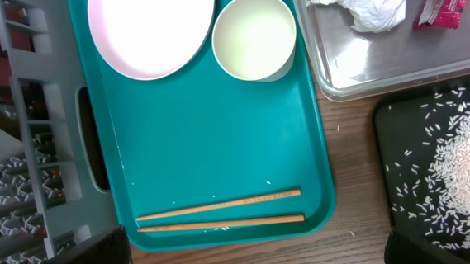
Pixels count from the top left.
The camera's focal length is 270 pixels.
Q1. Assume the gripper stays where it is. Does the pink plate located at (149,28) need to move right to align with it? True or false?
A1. true

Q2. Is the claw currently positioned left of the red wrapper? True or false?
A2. true

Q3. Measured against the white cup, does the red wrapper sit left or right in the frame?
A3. right

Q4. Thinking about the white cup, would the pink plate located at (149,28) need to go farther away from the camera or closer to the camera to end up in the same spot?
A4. closer

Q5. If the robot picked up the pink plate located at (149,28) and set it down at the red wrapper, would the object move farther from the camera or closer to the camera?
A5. closer

